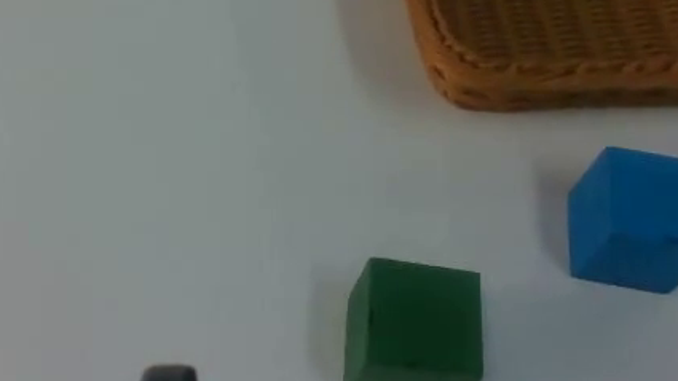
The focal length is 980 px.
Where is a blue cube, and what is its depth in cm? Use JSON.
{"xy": [640, 208], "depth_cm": 45.7}
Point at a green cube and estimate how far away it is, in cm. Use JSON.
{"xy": [413, 345], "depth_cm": 40.9}
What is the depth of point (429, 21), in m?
0.48
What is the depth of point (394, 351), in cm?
40.7
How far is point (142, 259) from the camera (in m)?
0.47
